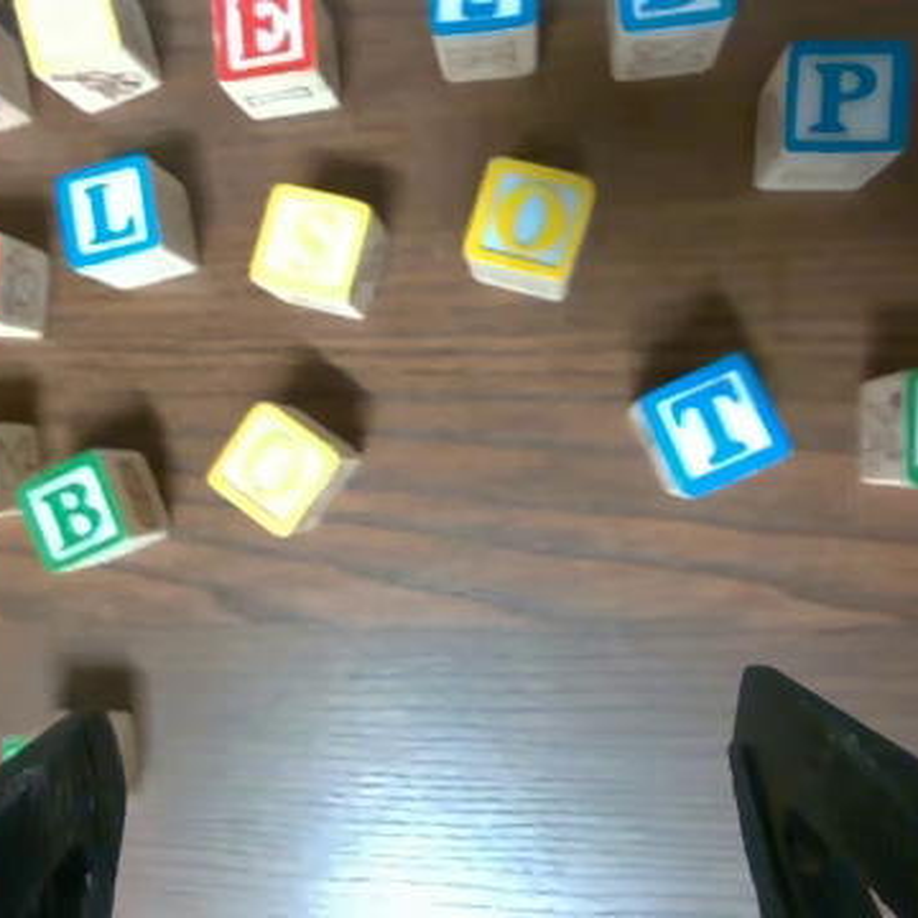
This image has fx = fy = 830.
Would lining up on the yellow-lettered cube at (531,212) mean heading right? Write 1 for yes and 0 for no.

1

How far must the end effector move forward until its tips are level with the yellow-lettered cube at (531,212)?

Roughly 16.3cm ahead of the tips.

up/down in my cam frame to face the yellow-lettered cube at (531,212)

In the picture, up.

